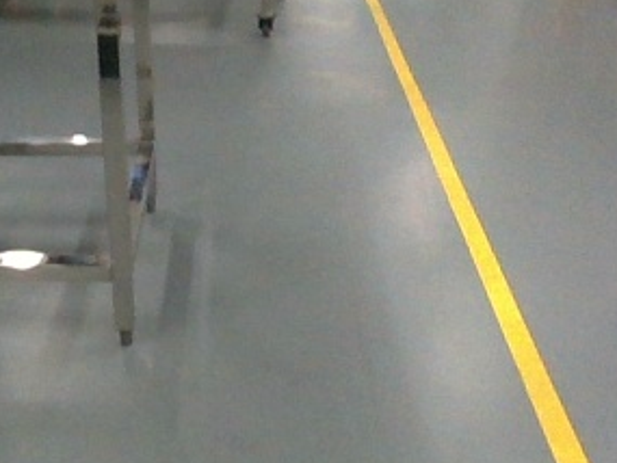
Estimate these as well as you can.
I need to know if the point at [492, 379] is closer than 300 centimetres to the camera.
yep
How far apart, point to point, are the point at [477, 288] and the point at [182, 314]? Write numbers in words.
sixty-six centimetres
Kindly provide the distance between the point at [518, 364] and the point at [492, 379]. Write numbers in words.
eight centimetres
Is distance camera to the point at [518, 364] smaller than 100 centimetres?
nope
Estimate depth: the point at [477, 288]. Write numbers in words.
one hundred ninety-nine centimetres
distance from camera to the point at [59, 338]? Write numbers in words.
one hundred seventy-two centimetres
